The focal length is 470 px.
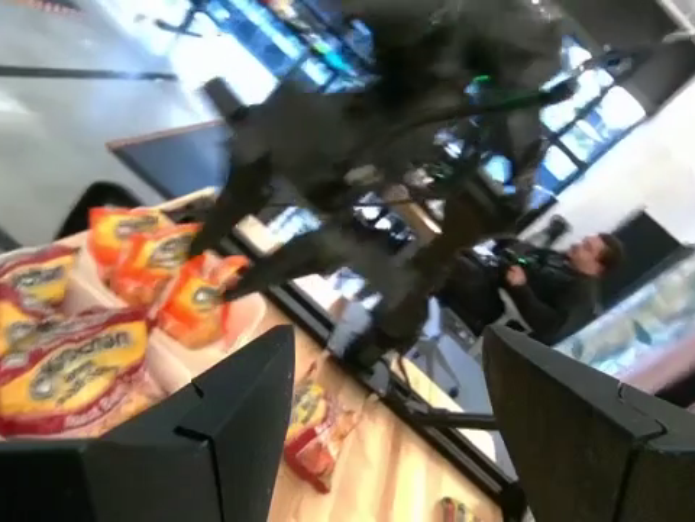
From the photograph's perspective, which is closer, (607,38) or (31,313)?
(31,313)

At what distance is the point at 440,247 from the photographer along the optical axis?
0.601m

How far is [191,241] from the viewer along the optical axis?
30.5cm

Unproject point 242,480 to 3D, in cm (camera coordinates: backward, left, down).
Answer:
(-7.0, 1.6, 3.3)

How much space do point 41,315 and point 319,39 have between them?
401.7 cm

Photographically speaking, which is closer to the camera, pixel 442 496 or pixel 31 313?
pixel 31 313

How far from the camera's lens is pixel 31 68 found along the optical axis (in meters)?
2.266

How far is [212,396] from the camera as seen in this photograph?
7.1cm

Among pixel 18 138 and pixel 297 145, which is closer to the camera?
pixel 297 145

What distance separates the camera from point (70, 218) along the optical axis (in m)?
0.592

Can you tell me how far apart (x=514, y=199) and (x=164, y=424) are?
1.637 ft

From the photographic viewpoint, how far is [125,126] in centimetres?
249.5

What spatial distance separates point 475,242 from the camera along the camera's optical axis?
0.558m

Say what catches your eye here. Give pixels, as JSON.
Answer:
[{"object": "person", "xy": [559, 283]}]

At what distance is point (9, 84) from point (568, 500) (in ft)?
8.668

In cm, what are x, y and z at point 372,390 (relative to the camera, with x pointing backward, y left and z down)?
(-76.6, -4.1, 21.2)

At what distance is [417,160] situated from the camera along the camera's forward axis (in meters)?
0.308

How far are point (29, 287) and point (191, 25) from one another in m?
4.356
